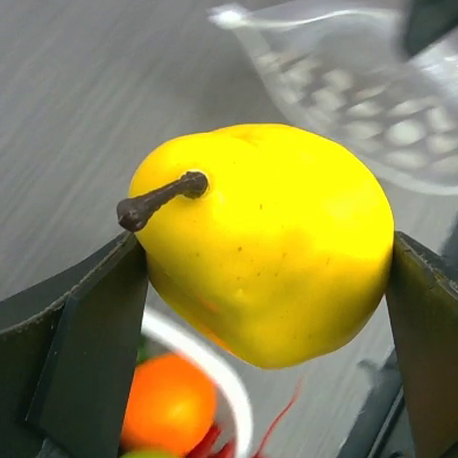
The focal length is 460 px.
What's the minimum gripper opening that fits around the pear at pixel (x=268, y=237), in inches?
3.0 inches

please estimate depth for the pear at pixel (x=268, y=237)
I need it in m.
0.107 meters

